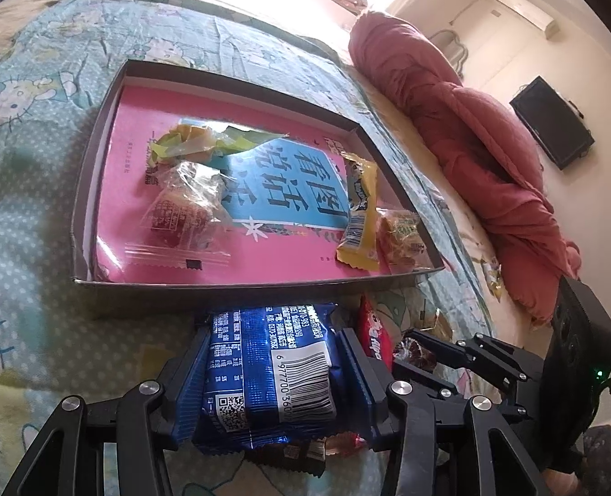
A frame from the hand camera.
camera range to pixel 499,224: 0.615 metres
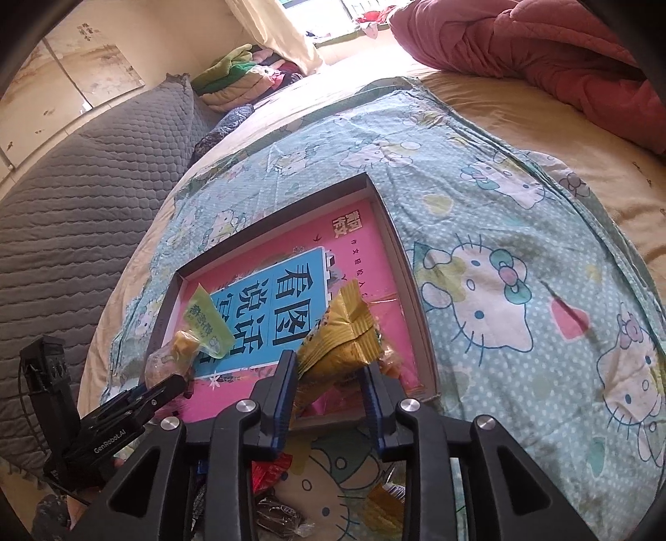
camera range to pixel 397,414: 0.074 metres
